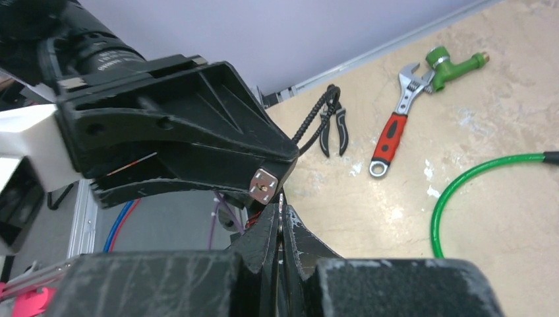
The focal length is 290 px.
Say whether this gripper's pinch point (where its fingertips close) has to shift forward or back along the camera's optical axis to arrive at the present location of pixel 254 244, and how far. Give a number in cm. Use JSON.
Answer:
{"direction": "back", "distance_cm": 6.1}

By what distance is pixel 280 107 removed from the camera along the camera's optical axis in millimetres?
673

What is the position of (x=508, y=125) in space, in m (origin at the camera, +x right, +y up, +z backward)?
(0.372, 0.062, -0.471)

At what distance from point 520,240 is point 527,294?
2.78 inches

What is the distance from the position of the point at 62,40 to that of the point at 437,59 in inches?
22.52

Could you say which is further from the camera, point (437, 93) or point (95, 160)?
point (437, 93)

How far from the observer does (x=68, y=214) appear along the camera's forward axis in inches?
31.65

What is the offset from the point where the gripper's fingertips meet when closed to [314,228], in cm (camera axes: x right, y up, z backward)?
(5.6, -9.3, -37.2)

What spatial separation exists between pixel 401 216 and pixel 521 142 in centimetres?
22.2

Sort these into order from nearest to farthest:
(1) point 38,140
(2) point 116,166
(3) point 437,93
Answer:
(1) point 38,140
(2) point 116,166
(3) point 437,93

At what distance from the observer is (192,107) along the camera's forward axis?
0.175m

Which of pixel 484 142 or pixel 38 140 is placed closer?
pixel 38 140

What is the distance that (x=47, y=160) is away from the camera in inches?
6.24

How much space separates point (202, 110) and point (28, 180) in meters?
0.100

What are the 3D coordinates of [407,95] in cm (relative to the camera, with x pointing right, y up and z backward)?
(23.7, 12.9, -55.0)

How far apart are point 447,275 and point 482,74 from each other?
2.055 feet

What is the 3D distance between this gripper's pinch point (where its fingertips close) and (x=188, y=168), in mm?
83

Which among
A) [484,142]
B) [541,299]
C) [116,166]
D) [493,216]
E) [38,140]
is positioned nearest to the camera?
[38,140]

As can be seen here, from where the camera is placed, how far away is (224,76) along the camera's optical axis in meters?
0.194

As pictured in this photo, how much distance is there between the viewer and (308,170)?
0.575 metres

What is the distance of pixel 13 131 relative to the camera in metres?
0.138

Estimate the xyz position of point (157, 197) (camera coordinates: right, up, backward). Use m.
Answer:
(-0.306, -0.083, -0.687)

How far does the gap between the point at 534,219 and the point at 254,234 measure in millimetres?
483

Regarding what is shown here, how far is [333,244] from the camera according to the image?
0.496 metres

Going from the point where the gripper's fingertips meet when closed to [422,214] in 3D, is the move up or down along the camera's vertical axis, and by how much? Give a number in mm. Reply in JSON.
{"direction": "down", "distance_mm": 59}

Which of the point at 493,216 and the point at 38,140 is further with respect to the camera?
the point at 493,216

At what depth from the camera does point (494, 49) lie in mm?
536
